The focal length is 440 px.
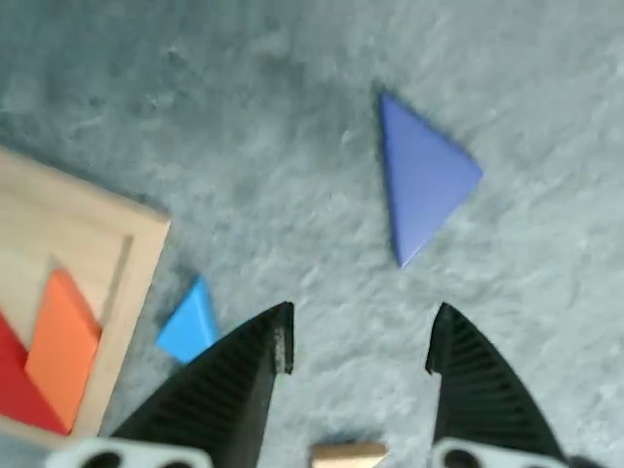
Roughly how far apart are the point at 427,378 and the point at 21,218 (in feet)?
0.594

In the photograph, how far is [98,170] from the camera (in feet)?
0.556

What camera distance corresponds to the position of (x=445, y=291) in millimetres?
185

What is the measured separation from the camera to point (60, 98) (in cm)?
16.1

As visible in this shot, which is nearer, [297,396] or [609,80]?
[609,80]

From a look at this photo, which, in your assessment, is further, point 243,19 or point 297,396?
point 297,396

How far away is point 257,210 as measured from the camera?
174mm

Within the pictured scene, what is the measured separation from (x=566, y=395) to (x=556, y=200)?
93 millimetres

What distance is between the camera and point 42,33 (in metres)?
0.155

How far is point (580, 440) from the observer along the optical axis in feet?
0.681

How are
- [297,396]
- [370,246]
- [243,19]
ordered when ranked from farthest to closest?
1. [297,396]
2. [370,246]
3. [243,19]

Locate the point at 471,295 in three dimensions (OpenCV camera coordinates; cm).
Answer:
(6.2, 2.6, 18.5)

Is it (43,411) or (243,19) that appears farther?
(43,411)

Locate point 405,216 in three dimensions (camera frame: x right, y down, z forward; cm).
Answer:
(3.1, -0.7, 16.7)

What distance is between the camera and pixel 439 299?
0.610ft

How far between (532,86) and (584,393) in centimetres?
13.9

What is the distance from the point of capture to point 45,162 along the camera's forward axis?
0.552 feet

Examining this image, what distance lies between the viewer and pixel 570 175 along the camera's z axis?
170mm

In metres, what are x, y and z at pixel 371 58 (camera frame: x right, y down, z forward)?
(0.017, -0.063, 0.158)

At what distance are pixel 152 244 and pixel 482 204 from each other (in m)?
0.130

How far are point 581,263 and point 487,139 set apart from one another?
67 millimetres

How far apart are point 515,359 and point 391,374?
0.055 meters

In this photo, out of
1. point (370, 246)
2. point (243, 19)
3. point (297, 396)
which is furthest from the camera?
point (297, 396)
